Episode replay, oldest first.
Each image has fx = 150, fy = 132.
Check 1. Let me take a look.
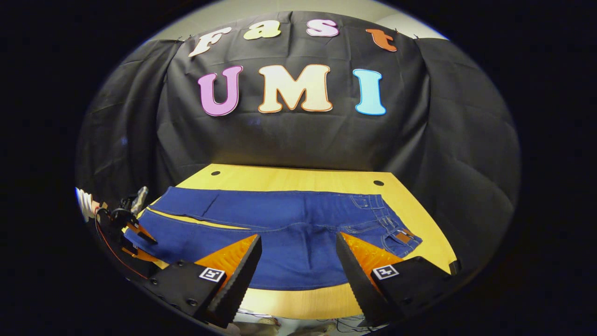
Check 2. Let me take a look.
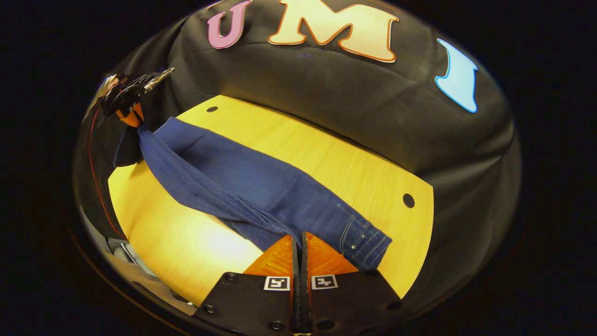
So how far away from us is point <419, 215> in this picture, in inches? approx. 12.1 inches
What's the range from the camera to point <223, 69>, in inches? approx. 13.3 inches
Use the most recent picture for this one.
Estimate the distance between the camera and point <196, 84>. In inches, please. approx. 16.6 inches
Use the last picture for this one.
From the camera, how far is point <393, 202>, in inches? approx. 13.0 inches
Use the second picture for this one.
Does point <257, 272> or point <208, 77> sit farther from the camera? point <208, 77>
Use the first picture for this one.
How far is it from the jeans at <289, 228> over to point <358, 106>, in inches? approx. 24.2 inches
